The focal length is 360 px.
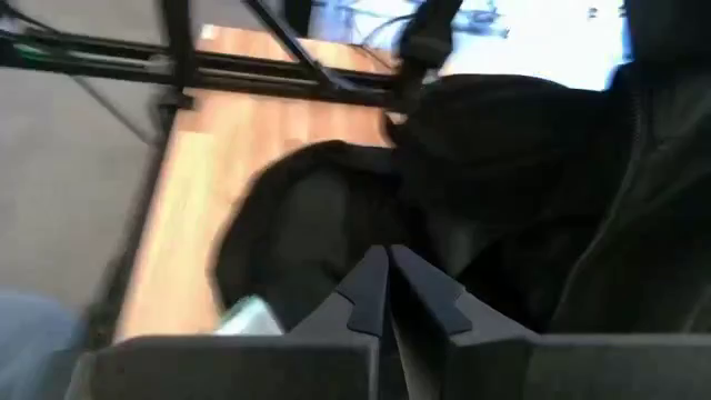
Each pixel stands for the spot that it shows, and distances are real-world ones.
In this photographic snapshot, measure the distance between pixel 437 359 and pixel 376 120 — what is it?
568mm

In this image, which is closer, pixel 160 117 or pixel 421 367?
pixel 421 367

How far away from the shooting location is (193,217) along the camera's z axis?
423 millimetres

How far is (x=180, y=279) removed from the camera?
0.374m

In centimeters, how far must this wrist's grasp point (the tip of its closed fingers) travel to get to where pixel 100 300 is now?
36.1

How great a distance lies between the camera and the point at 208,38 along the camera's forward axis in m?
0.640

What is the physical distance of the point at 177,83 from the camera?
549mm

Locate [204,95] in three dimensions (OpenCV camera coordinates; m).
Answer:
(-0.233, -0.165, 0.555)

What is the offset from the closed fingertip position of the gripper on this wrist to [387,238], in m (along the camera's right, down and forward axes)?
(0.023, 0.020, 0.270)

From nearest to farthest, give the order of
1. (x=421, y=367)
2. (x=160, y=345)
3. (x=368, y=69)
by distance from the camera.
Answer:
(x=160, y=345), (x=421, y=367), (x=368, y=69)

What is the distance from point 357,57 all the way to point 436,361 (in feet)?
2.334

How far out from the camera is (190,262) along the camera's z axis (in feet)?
1.274

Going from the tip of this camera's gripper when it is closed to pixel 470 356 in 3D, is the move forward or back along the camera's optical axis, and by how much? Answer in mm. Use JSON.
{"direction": "back", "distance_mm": 60}

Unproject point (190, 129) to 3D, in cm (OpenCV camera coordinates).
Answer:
(-23.2, -10.1, 50.5)

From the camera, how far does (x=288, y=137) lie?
1.762 ft

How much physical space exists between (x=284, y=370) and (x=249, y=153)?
1.619ft

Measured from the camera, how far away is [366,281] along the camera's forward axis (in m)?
0.079

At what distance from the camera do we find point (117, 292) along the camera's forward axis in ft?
1.162

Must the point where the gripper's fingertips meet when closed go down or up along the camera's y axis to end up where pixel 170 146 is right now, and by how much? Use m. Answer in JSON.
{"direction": "up", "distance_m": 0.093}

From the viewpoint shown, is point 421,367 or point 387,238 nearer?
point 421,367

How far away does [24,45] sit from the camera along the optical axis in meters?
0.513

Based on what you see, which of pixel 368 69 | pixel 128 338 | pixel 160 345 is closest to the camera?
pixel 160 345

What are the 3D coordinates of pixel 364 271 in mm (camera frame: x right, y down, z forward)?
(2, 16, 85)

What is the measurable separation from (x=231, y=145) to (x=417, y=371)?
48.1cm

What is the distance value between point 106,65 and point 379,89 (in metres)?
0.425

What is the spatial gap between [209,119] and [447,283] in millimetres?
523

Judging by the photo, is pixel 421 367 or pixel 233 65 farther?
pixel 233 65
